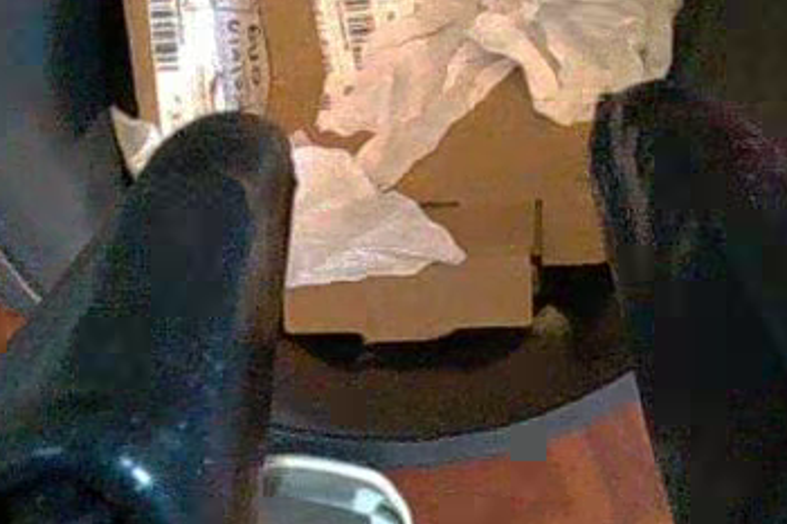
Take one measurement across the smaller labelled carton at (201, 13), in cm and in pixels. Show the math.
True span ~ 5.6 cm
Edge pixels: (127, 25), (258, 5)
Span in the image = sqrt((258 - 127)**2 + (25 - 5)**2) = 133 px
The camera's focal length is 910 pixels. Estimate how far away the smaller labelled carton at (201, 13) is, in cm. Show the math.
Distance = focal length * true span / span in the image = 910 * 5.6 / 133 = 38.3 cm
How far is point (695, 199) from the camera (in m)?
0.07
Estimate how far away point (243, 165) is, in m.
0.08
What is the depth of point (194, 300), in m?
0.06
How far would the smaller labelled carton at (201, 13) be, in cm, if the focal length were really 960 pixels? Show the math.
Distance = focal length * true span / span in the image = 960 * 5.6 / 133 = 40.4 cm
